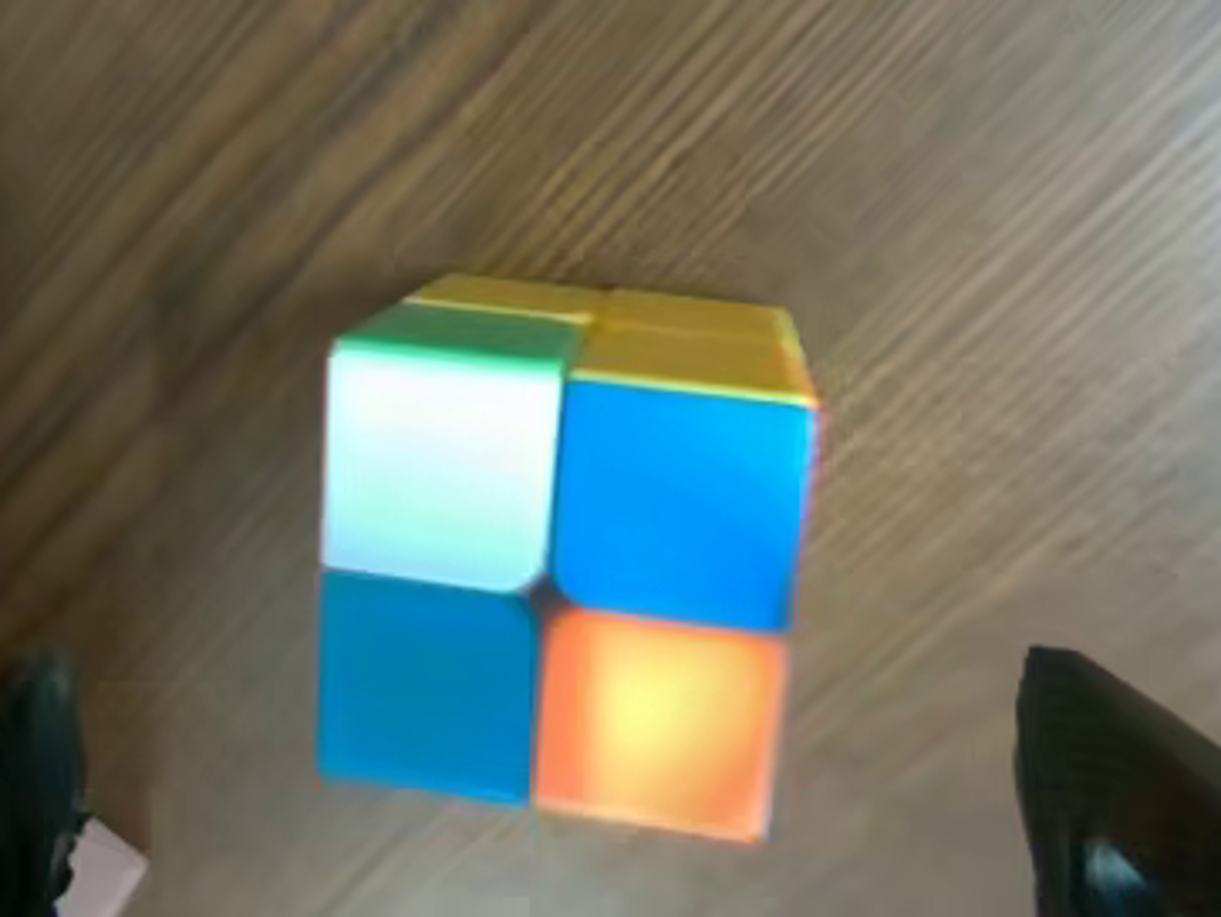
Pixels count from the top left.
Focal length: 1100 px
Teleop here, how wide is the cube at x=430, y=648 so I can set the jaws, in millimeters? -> approx. 23 millimeters
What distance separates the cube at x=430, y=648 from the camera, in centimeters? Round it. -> approx. 12 centimeters
